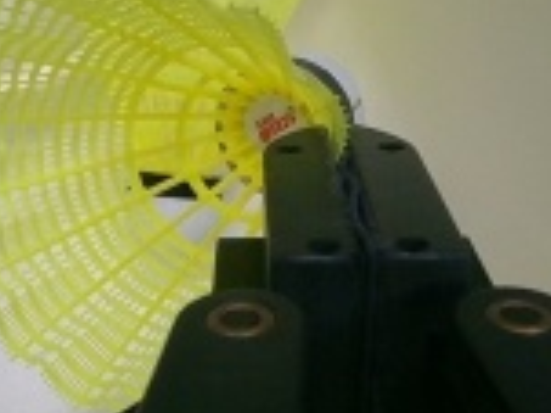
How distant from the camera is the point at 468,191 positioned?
0.21 meters

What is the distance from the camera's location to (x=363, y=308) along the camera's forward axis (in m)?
0.09

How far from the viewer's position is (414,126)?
227mm

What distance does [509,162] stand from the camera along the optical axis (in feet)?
0.62

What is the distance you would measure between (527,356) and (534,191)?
0.12m

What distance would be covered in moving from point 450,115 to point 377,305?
0.421 ft

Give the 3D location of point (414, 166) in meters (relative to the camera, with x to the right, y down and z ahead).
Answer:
(0.020, -0.006, 0.113)

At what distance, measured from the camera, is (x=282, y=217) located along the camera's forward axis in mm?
96

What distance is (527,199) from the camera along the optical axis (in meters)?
0.19

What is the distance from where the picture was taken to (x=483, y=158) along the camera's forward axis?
199 millimetres

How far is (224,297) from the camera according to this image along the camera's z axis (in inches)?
3.30

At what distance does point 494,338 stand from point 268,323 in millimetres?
22

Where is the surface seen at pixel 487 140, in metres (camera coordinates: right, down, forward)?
(0.052, -0.016, 0.194)
